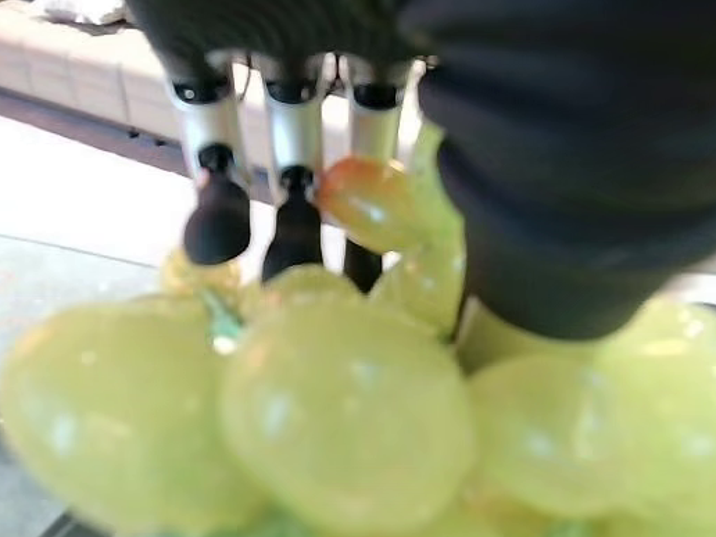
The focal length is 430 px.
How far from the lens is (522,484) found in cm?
6.1

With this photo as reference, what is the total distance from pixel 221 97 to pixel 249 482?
95mm

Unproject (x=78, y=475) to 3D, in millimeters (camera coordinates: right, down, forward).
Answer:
(-31, 23, 47)

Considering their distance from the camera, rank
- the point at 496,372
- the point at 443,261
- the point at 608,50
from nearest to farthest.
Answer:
the point at 608,50
the point at 496,372
the point at 443,261

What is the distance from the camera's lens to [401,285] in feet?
0.42

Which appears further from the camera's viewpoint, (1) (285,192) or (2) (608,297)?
(1) (285,192)

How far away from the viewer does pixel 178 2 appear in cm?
7.4

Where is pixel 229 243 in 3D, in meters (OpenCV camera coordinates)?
(-0.036, -0.007, 0.119)

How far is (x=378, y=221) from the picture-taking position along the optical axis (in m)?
0.13

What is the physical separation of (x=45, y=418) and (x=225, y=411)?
0.072ft

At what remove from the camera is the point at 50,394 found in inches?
2.50

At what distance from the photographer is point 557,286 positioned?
6.2 cm

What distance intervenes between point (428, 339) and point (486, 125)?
0.03 meters

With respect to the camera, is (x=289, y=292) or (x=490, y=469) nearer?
(x=490, y=469)

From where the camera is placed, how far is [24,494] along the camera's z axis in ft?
1.49

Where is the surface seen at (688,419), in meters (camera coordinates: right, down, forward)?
(0.044, 0.020, 0.060)

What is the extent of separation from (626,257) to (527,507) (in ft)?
0.12

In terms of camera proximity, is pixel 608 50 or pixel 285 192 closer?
pixel 608 50

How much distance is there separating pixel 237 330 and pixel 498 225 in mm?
83

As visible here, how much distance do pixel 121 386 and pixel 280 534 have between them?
0.03 meters

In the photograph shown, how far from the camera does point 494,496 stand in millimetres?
61

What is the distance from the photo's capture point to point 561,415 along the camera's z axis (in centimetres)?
6.2

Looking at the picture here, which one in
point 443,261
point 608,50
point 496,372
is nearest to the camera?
point 608,50
